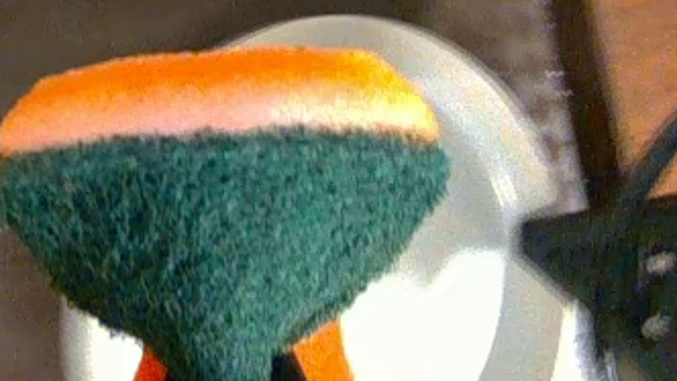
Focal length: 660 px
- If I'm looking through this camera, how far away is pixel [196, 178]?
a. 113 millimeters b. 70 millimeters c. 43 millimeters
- b.
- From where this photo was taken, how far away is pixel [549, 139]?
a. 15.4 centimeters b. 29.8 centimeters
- b.
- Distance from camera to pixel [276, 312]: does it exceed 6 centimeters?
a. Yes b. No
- a.
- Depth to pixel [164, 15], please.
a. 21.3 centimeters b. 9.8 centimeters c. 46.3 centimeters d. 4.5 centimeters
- a.
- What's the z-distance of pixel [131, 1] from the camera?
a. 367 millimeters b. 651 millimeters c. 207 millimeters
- c.
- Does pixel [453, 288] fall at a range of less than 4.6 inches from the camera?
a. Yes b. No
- b.
